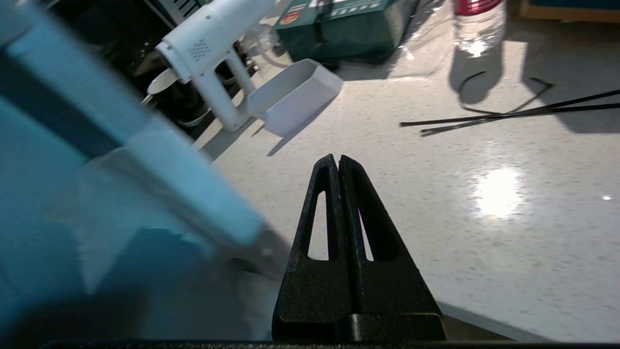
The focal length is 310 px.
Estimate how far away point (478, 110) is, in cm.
38.4
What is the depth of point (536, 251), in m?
0.27
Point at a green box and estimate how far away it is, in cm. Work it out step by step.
Position in the image: (351, 28)
Edge pixels: (276, 30), (404, 30)
Size in pixels = 404 - 276 = 128 px
Real size ≈ 22.6 cm
Distance = focal length × real size / size in pixels = 310 × 22.6 / 128 = 54.7 cm
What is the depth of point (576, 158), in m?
0.30
